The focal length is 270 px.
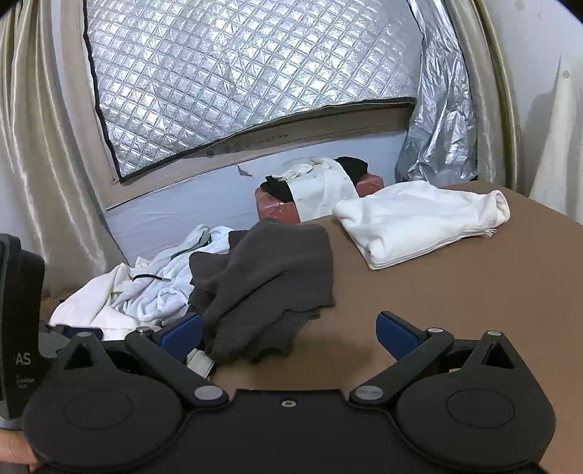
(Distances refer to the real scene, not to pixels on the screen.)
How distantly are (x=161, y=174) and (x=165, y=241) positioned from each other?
0.346 metres

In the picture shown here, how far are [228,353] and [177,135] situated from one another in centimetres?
101.1

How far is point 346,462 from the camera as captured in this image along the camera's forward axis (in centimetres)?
3.6

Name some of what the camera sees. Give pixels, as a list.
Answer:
- foil-covered window [237,73]

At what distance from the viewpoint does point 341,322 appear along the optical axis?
1.291ft

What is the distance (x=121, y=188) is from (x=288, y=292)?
1.103 m

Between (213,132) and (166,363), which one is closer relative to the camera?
(166,363)

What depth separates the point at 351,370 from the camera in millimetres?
313

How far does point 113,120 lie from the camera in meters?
0.916

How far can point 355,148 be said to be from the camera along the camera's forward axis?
1233 millimetres

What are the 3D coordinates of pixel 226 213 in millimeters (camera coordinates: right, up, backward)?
(-281, 182, -1277)

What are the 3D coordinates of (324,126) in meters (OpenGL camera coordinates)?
(0.191, 0.592, -1.169)

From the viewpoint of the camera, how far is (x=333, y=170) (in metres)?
0.887

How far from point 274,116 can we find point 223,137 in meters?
0.237

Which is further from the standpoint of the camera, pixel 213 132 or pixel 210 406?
pixel 213 132

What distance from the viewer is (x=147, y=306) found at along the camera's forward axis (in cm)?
44.7

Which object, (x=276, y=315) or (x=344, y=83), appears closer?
(x=276, y=315)

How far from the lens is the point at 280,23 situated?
819 millimetres
